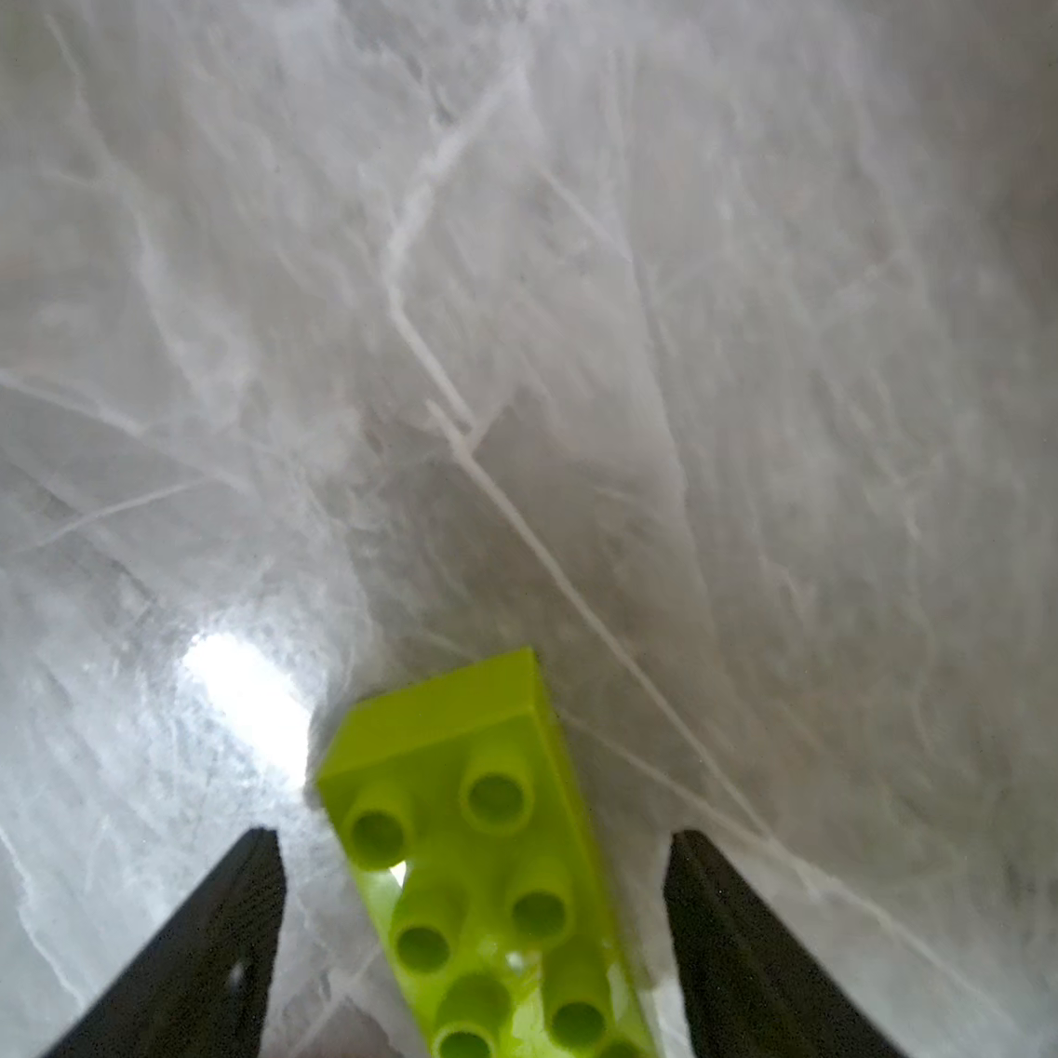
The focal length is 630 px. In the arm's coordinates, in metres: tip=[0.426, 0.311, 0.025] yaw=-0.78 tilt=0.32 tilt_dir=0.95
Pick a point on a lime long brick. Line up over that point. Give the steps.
Lime long brick: at (481, 879)
Where the gripper would land: (476, 866)
Error right in the image ≈ 0.001 m
Error up in the image ≈ 0.006 m (measured in the arm's xy plane; from this camera angle, the point appears below the landing spot)
Image right, in the arm's axes = (cos(yaw), sin(yaw)) = (cos(-0.78), sin(-0.78)) = (0.711, -0.703)
Image up, in the arm's axes = (-sin(yaw), cos(yaw)) = (0.703, 0.711)
Move = error right × image right + error up × image up = 0.001 × (0.711, -0.703) + 0.006 × (0.703, 0.711) = (0.005, 0.004) m
Target = tip + move = (0.426, 0.311) + (0.005, 0.004) = (0.431, 0.315) m
Length of the move = √(0.005² + 0.004²) = 0.006 m
Lined up before moving (within 0.02 m)? 0.006 < 0.02, so yes
